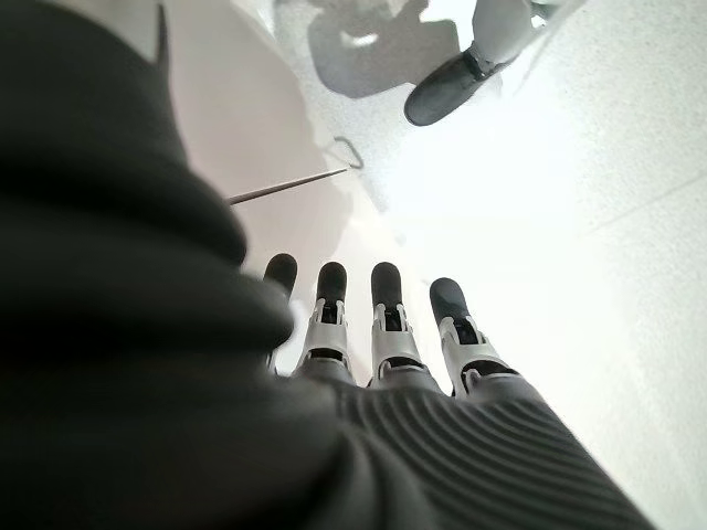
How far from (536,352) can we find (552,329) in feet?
0.178

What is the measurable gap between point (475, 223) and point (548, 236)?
0.121 metres

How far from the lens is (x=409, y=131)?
547 millimetres

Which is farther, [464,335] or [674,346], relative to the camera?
[674,346]

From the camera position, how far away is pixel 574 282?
0.573 m

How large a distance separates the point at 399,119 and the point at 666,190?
42.5cm

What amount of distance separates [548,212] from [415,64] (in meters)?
0.323

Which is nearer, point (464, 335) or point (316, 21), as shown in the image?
point (464, 335)

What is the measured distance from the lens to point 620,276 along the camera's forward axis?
55.6 centimetres

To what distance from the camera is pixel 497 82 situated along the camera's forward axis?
0.502m

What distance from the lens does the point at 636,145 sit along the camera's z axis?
0.485m

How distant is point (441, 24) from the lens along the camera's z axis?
0.493m

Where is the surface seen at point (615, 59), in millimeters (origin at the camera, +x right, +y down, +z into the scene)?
(409, -295, 456)

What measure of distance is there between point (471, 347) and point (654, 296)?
2.268ft

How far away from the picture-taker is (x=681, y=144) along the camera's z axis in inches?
18.37

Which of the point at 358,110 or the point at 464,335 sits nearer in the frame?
the point at 464,335

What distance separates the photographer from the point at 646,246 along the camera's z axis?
0.532 m

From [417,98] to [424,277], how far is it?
0.304 meters

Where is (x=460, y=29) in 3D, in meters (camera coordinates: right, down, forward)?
(0.199, -0.356, 0.490)

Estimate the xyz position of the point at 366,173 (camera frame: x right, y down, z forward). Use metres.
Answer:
(0.069, -0.164, 0.577)

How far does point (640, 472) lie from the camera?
2.137 ft
